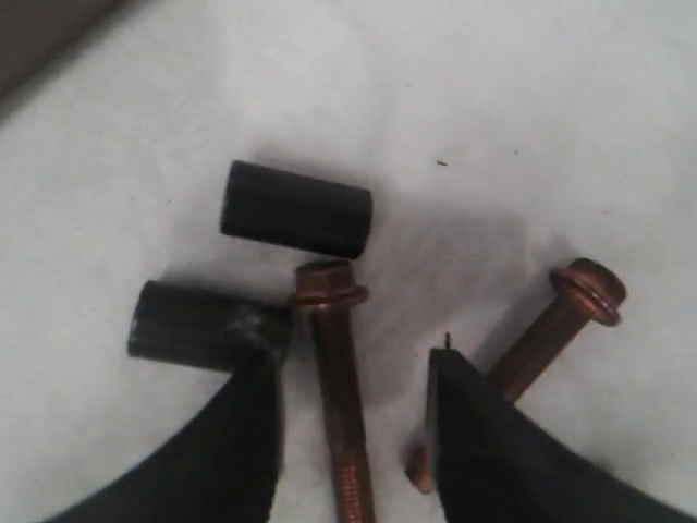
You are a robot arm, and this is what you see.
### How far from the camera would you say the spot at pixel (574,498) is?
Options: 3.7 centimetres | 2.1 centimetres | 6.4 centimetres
6.4 centimetres

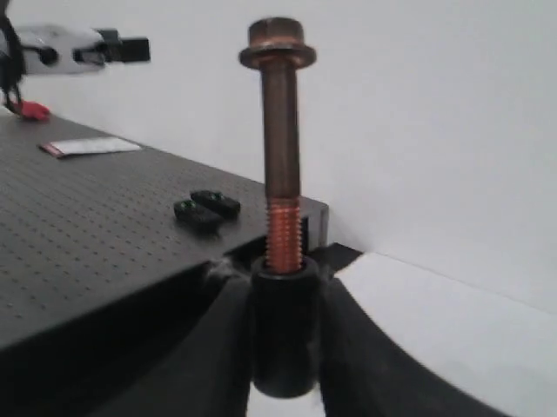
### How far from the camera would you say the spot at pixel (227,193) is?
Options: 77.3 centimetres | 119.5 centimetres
77.3 centimetres

